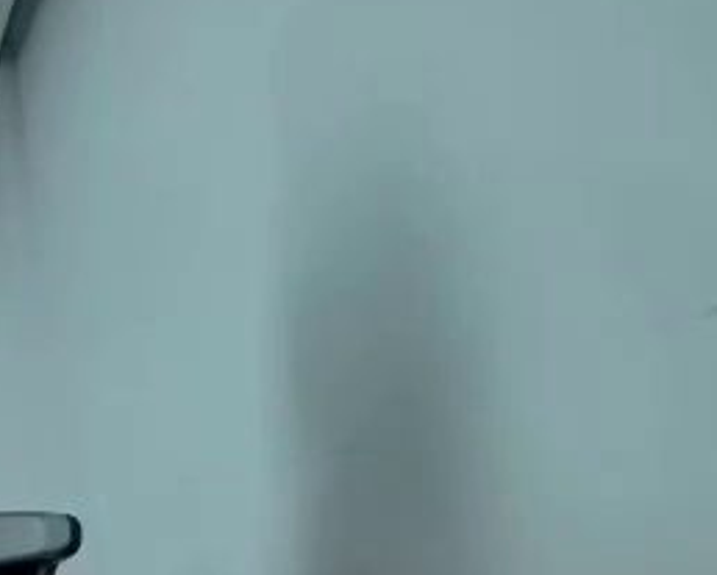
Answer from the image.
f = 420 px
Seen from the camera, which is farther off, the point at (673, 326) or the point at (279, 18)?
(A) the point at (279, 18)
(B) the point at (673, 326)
A
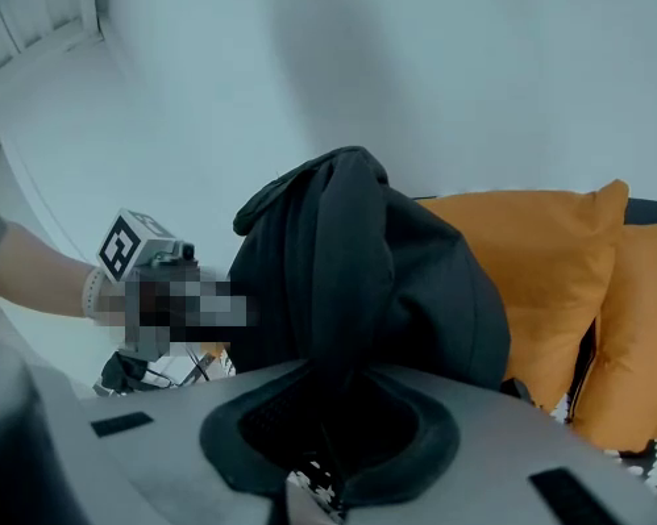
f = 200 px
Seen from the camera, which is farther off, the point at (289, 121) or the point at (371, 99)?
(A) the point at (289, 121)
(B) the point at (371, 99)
A
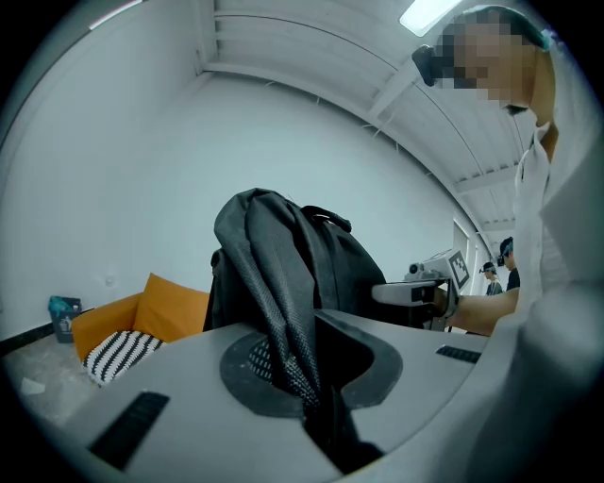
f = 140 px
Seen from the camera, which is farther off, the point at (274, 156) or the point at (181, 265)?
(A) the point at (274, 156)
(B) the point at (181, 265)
A
